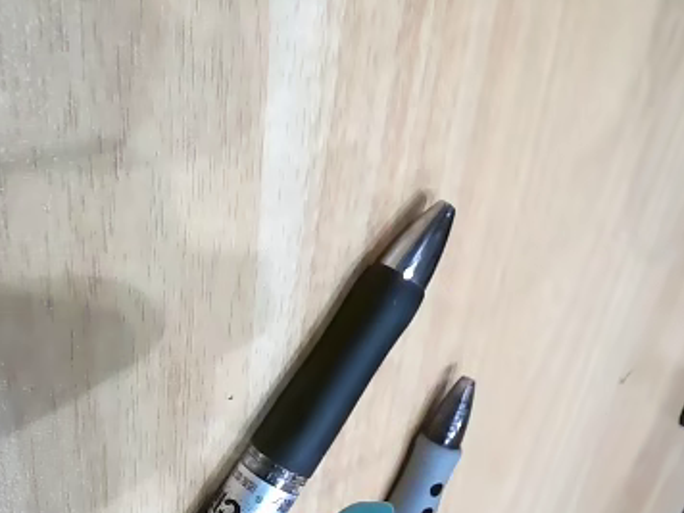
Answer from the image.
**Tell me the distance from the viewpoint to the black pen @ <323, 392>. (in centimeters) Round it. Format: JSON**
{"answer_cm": 14}

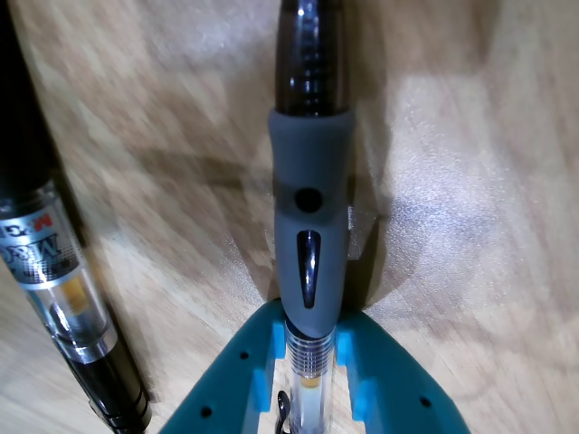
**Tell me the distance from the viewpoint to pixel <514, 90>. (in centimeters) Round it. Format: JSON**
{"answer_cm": 8}

